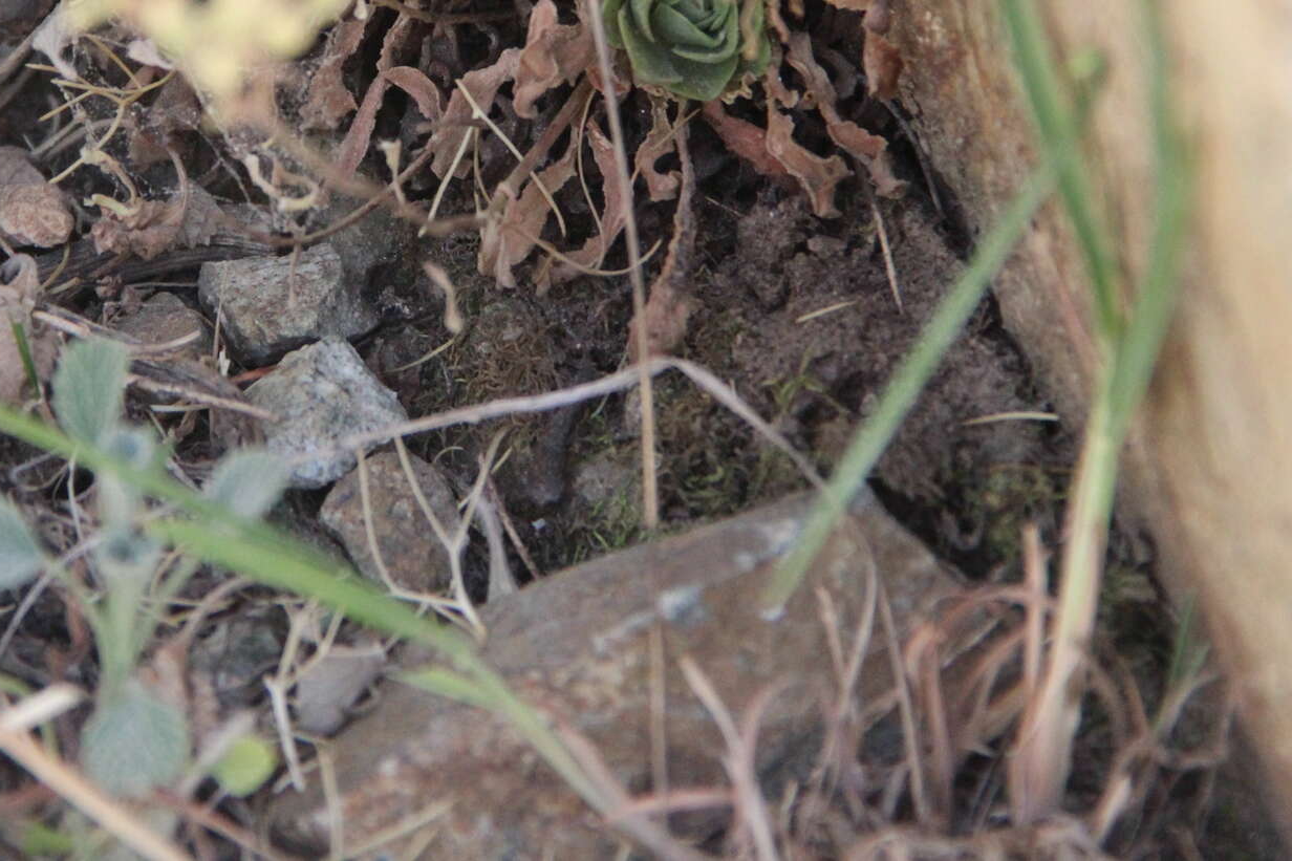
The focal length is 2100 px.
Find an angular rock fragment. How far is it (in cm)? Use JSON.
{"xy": [282, 301], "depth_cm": 32.3}
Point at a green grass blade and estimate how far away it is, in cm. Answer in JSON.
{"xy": [909, 379], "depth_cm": 23.5}
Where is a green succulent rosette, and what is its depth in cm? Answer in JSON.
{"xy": [682, 18], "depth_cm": 30.0}
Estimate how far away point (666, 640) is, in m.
0.27
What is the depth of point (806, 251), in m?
0.31
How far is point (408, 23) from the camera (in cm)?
32.5
